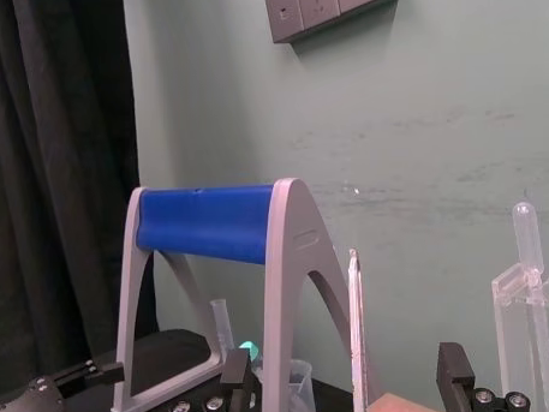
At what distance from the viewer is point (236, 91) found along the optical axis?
3.477 feet

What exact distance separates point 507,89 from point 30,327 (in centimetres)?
106.6

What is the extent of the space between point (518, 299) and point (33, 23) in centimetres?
94.2

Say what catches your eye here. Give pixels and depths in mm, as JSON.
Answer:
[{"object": "dark curtain", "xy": [25, 139], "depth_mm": 986}]

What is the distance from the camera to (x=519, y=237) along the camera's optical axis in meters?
0.310

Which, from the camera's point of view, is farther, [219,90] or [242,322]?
[242,322]

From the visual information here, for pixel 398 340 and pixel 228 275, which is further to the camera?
pixel 228 275

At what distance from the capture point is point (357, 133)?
815 mm

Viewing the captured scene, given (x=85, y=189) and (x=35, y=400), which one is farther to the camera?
(x=85, y=189)

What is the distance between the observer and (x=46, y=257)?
39.97 inches

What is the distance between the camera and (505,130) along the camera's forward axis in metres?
0.610

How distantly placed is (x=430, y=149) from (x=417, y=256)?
0.597 ft

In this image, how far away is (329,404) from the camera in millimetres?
550

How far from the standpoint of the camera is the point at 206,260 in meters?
1.301

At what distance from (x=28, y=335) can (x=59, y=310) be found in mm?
133

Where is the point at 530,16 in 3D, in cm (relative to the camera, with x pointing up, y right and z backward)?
(23.7, 31.8, -55.4)

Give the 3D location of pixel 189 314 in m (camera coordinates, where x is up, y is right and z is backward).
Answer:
(-0.313, -0.243, -1.403)

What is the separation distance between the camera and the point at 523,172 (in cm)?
60.3
